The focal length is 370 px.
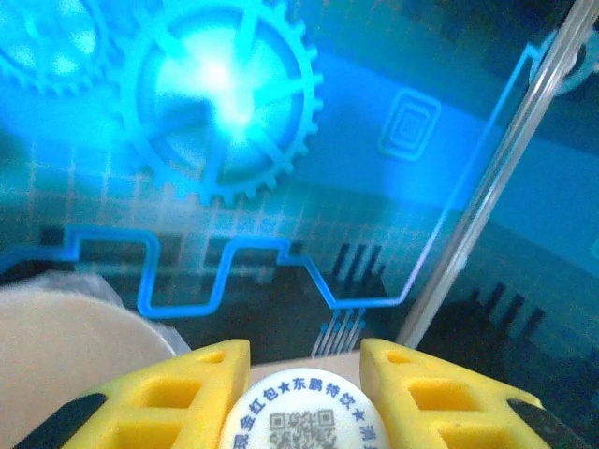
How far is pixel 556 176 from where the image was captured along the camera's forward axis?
697mm

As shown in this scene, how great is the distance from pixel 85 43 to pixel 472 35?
57.9 centimetres

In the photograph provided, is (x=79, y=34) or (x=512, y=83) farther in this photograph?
(x=512, y=83)

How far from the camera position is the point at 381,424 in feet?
0.224

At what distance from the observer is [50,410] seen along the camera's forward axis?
37.7cm

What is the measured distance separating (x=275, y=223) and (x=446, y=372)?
0.540m

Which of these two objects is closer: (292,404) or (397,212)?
(292,404)

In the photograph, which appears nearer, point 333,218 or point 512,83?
point 333,218

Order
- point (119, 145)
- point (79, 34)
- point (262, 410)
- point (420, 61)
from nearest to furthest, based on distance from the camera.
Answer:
point (262, 410)
point (79, 34)
point (119, 145)
point (420, 61)

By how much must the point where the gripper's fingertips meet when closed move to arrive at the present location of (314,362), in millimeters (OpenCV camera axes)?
(31, 275, 718)

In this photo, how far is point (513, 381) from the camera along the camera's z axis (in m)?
0.738

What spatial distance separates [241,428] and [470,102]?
74.5cm

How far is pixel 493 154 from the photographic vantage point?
777 millimetres

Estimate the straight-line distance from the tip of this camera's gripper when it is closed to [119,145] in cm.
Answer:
43.3

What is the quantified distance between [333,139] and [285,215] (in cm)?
14.5

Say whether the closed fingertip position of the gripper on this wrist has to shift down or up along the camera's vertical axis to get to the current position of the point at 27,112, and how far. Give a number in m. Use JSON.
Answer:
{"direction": "up", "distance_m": 0.153}

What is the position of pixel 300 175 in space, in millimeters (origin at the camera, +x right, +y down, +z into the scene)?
(2, -78, 585)

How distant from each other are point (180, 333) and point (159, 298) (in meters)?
0.087

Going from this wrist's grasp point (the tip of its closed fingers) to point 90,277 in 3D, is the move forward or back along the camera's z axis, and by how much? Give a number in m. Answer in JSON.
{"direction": "forward", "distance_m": 0.271}

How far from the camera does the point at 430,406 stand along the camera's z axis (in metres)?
0.072

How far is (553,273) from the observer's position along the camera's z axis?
2.271ft

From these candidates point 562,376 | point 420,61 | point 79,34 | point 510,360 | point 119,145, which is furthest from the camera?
point 510,360

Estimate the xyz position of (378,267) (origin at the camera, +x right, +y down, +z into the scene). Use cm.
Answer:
(17.0, 9.2, 78.2)

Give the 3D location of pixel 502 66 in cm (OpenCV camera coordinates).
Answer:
(37.8, -29.3, 67.2)

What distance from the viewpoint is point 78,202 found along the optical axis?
1.474 ft

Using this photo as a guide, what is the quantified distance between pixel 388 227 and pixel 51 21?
1.995ft

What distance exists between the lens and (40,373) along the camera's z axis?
36.1 cm
